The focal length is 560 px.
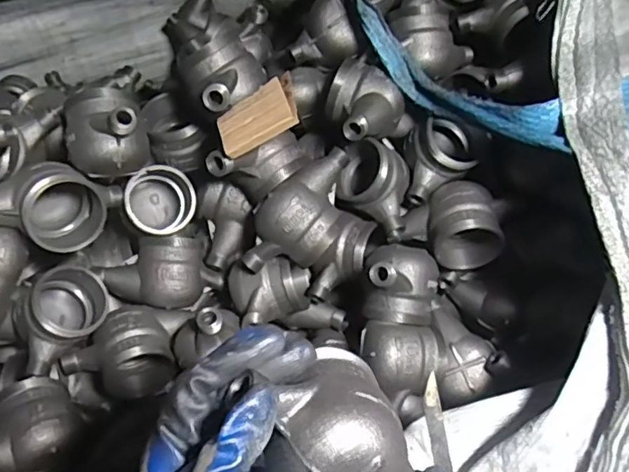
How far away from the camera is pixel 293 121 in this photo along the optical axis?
0.518 meters

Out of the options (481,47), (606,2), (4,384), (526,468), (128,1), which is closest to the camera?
(526,468)

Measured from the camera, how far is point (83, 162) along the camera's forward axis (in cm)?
57.6

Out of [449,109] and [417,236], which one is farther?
[417,236]

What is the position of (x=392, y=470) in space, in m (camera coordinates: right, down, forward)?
(0.043, 0.129, 0.309)

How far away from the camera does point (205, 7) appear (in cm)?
108.8

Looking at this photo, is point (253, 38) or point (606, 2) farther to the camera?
point (253, 38)

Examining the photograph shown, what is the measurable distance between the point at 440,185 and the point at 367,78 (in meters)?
0.148

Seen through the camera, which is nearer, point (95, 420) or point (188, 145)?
point (95, 420)

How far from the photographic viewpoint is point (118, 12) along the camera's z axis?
41.69 inches

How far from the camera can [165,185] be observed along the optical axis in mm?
689

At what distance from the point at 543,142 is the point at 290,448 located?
1.168 ft

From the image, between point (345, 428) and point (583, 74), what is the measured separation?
406mm

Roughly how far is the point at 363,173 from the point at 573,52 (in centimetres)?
26.9

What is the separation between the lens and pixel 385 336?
1.959ft

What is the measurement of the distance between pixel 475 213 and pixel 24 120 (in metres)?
0.496

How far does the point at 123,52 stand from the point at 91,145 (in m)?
0.652

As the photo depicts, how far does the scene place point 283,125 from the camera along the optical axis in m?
0.517

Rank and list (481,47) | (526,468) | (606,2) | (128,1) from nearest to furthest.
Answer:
(526,468)
(606,2)
(481,47)
(128,1)

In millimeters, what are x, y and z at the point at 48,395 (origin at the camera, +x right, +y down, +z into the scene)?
(-266, 159, 559)

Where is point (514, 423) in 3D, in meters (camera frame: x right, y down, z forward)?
(0.173, 0.161, 0.482)

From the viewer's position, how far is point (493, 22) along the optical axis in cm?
65.3

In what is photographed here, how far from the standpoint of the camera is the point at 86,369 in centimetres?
61.6
